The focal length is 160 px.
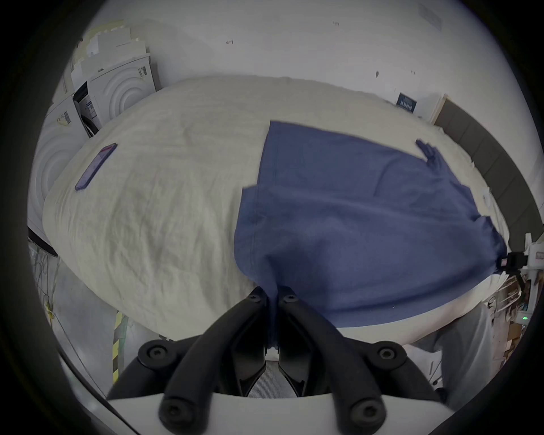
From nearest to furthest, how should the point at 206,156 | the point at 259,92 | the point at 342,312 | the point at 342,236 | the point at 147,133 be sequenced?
the point at 342,312
the point at 342,236
the point at 206,156
the point at 147,133
the point at 259,92

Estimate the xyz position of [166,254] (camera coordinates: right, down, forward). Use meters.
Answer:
(-0.113, 0.039, 0.144)

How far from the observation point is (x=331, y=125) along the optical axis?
30.9 cm

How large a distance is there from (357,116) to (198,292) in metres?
0.54

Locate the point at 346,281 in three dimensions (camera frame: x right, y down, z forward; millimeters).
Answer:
(71, 62, 138)

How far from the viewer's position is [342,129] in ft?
0.99

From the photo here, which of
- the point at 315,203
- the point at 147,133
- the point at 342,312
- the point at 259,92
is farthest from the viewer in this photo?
the point at 259,92

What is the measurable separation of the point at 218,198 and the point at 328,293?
159 mm

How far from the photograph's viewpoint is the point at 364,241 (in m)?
0.16

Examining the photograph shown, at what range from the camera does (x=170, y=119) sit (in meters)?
0.32

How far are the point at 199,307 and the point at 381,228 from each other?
217 millimetres

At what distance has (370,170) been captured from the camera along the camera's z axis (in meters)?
0.23

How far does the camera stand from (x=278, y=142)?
251 mm

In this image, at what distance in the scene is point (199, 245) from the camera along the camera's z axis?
0.15 m

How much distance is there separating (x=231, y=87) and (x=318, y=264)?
683 millimetres

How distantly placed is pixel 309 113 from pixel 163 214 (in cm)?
37.8

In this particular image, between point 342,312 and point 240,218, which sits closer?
point 342,312

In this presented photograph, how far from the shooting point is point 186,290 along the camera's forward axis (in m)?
0.13

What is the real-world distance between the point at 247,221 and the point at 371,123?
462mm

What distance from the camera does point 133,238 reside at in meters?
0.15

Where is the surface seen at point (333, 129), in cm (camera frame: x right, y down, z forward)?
(13.2, -19.2, 29.8)

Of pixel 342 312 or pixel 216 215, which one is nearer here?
pixel 342 312

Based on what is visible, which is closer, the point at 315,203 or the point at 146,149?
the point at 315,203
